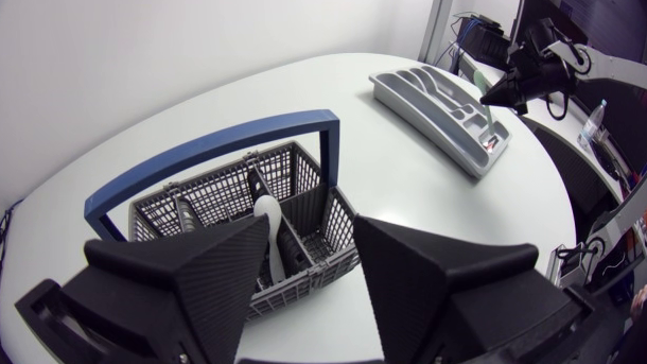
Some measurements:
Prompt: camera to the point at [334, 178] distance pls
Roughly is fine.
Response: 0.24 m

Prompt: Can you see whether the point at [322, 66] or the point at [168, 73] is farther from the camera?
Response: The point at [322, 66]

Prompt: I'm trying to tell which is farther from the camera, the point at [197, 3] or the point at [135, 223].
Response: The point at [197, 3]

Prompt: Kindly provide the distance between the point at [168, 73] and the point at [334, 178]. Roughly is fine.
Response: 0.51 m

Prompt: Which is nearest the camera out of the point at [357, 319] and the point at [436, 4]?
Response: The point at [357, 319]

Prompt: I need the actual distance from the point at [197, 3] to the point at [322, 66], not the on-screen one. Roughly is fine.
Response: 0.42 m

